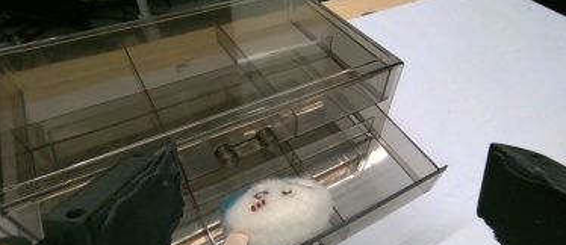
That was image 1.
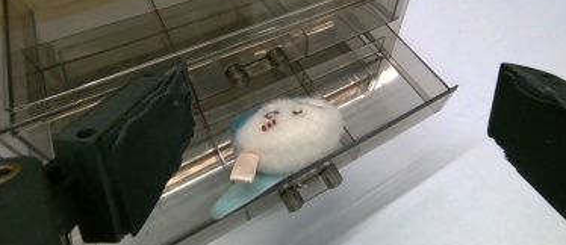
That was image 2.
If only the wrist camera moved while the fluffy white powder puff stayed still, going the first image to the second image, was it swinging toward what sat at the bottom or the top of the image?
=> the bottom
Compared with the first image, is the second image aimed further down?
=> yes
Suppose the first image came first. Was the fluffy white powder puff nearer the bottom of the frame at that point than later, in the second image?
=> yes
